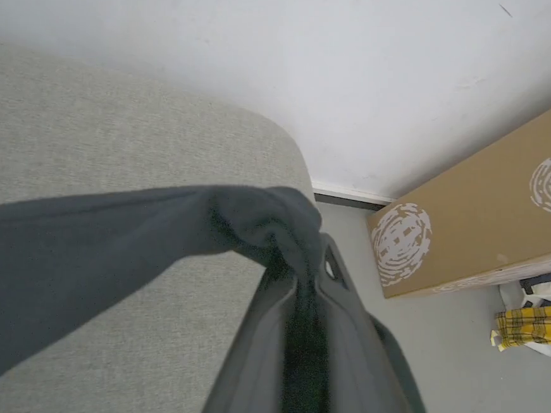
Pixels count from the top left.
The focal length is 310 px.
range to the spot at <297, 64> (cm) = 45
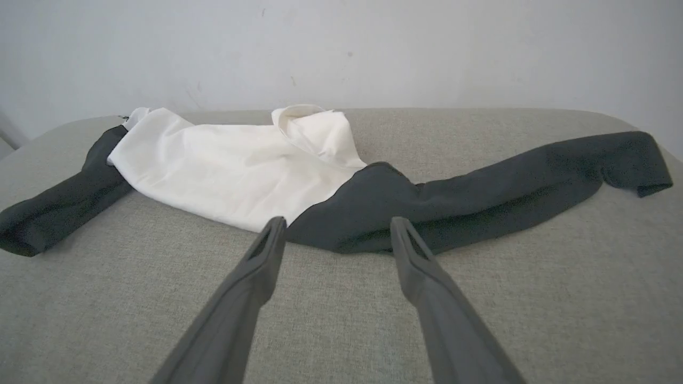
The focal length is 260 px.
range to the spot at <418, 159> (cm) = 29
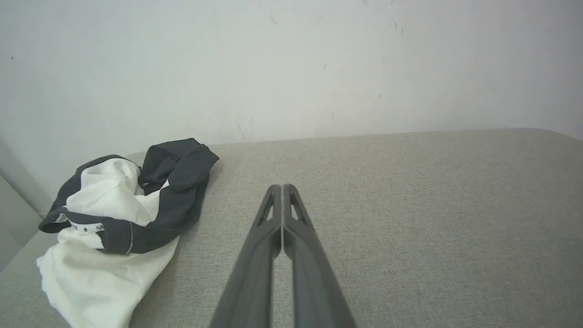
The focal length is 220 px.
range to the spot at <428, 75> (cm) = 56
